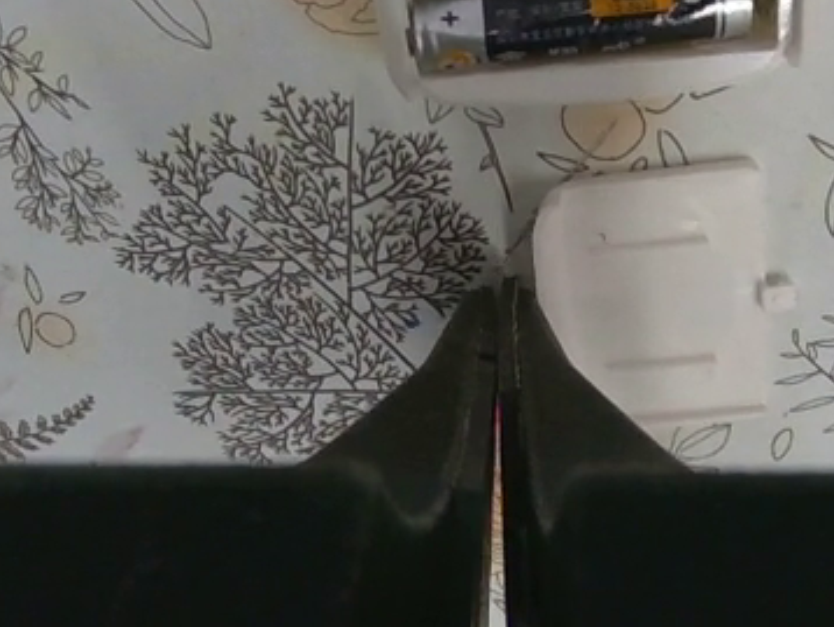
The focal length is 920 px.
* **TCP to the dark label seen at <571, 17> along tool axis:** 7 millimeters
